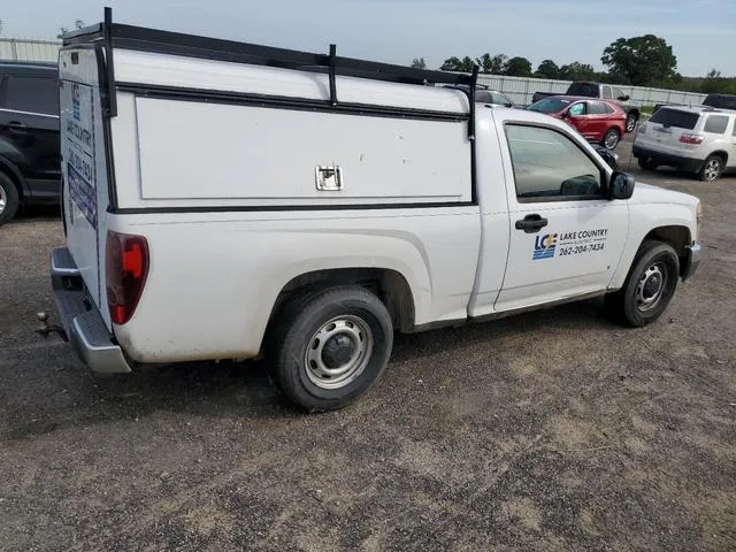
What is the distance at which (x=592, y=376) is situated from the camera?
4445mm

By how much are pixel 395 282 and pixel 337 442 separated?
0.98 meters

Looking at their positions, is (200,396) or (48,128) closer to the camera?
(200,396)

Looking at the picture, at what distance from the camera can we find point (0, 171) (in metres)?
7.27

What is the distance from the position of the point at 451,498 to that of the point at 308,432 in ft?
2.92

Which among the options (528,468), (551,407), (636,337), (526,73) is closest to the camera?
(528,468)

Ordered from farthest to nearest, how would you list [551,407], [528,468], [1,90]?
[1,90]
[551,407]
[528,468]

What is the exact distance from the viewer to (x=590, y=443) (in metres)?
3.59

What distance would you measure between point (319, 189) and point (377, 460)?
4.75 feet

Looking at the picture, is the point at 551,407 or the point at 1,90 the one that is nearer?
the point at 551,407

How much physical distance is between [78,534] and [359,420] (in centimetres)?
157

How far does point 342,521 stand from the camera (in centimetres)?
285

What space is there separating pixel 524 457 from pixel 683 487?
80 cm

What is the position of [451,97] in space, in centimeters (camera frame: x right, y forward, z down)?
(50, 377, -106)

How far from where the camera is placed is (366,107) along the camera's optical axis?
3.39 metres

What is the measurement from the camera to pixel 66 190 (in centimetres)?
416

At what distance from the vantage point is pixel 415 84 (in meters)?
3.89

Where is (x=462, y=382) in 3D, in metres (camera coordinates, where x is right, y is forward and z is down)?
(0.63, 4.22, 0.71)

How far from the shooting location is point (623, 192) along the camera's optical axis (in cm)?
452

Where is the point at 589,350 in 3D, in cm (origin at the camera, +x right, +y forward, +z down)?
(171, 489, 57)

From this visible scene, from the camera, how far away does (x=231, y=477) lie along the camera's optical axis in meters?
3.10

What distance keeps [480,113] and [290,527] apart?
2635 mm

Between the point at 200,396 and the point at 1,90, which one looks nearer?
the point at 200,396
